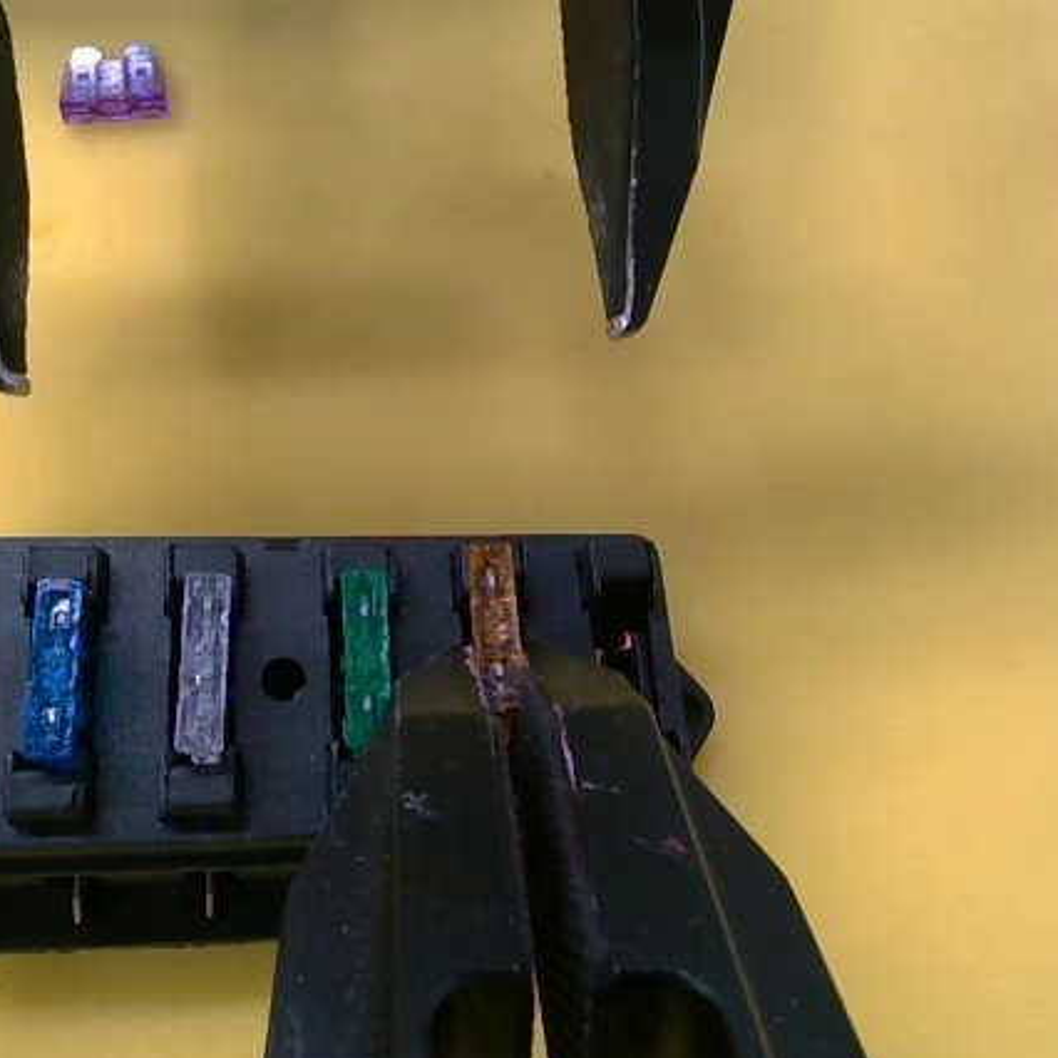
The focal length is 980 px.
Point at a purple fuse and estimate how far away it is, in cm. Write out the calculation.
Pixel: (103, 88)
Edges: (62, 86), (161, 82)
Size in the image = √((161 - 62)² + (86 - 82)²) = 99 px
True size ≈ 1.6 cm
Distance from the camera = focal length × true size / size in the image = 980 × 1.6 / 99 = 15.8 cm
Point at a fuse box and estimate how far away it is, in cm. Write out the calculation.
Pixel: (93, 743)
Edges: (262, 541), (264, 936)
Size in the image = √((264 - 262)² + (936 - 541)²) = 395 px
True size ≈ 4.4 cm
Distance from the camera = focal length × true size / size in the image = 980 × 4.4 / 395 = 10.9 cm
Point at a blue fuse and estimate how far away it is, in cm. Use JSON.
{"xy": [58, 619], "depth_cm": 10.0}
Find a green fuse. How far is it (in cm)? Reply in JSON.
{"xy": [363, 589], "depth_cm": 10.5}
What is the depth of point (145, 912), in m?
0.108
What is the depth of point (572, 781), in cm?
7.1
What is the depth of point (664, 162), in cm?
10.7
